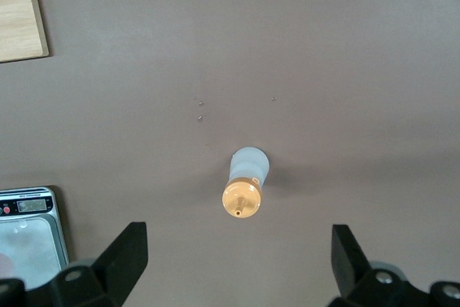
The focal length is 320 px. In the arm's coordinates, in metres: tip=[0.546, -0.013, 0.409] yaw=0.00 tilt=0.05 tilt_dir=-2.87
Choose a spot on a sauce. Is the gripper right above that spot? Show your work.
Sauce: pixel (243, 186)
Spot straight below the gripper: (264, 119)
Gap right in the picture ~ -0.024 m
Gap up in the picture ~ -0.067 m
Picture right, in the arm's axes = (cos(yaw), sin(yaw)) = (cos(0.00), sin(0.00)) = (1.000, 0.000)
Picture up, in the arm's axes = (-sin(yaw), cos(yaw)) = (0.000, 1.000)
Move = gap right * picture right + gap up * picture up = -0.024 * (1.000, 0.000) + (-0.067) * (0.000, 1.000) = (-0.024, -0.067) m
Goal = tip + move = (0.546, -0.013) + (-0.024, -0.067) = (0.522, -0.080) m
Length of the move = sqrt((-0.024)**2 + (-0.067)**2) = 0.071 m
Lined up (within 0.02 m)? 0.071 >= 0.02, so no
